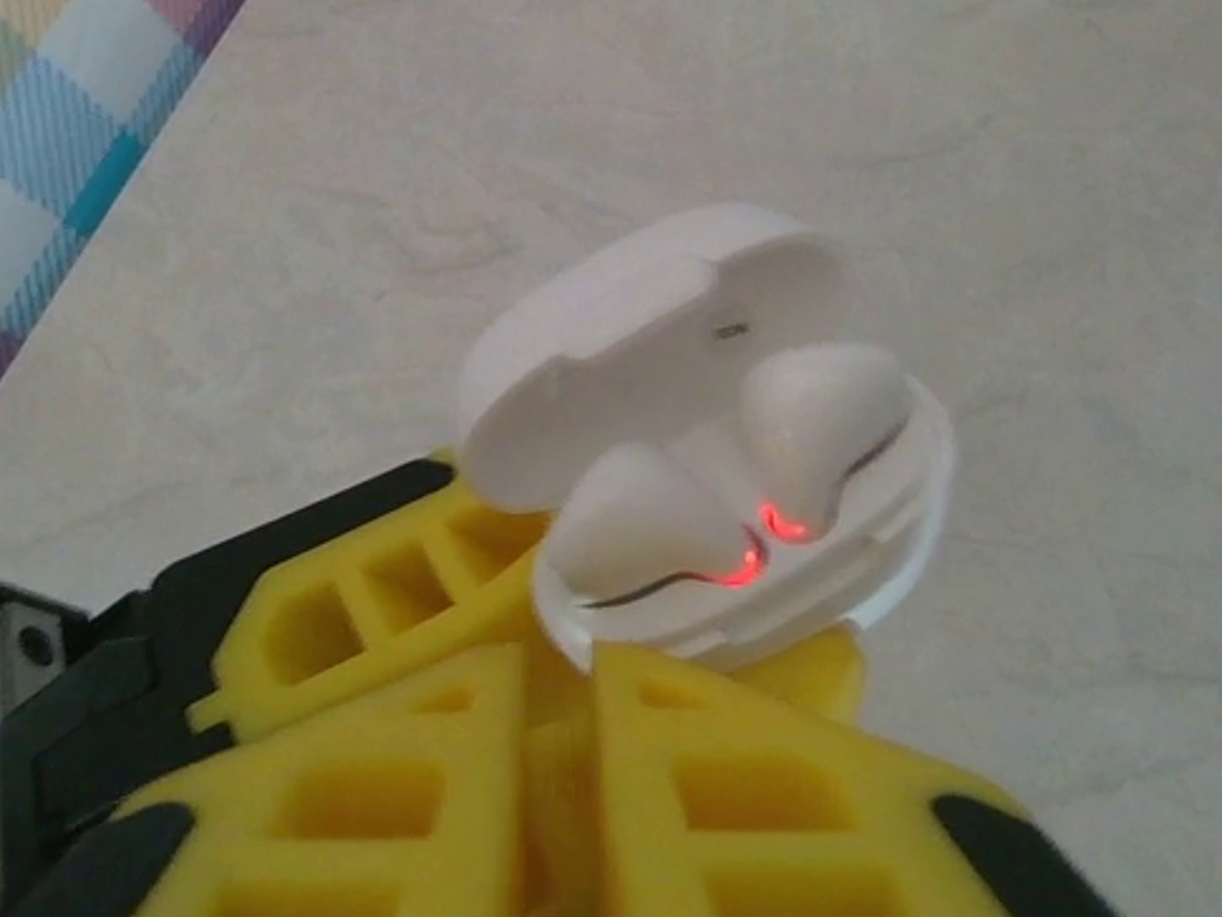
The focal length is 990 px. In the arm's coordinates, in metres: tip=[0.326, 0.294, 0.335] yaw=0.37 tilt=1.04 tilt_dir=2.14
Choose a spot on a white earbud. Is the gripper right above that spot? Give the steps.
White earbud: at (822, 406)
Where the gripper would land: (580, 709)
Offset right in the picture ≈ 0.029 m
Offset up in the picture ≈ 0.023 m
Picture right, in the arm's axes = (cos(yaw), sin(yaw)) = (cos(0.37), sin(0.37)) = (0.932, 0.362)
Picture up, in the arm's axes = (-sin(yaw), cos(yaw)) = (-0.362, 0.932)
Move = offset right × picture right + offset up × picture up = 0.029 × (0.932, 0.362) + 0.023 × (-0.362, 0.932) = (0.019, 0.032) m
New position = tip + move = (0.326, 0.294) + (0.019, 0.032) = (0.345, 0.326) m
Distance to move = √(0.019² + 0.032²) = 0.037 m
Lined up (within 0.02 m)? 0.037 ≥ 0.02, so no
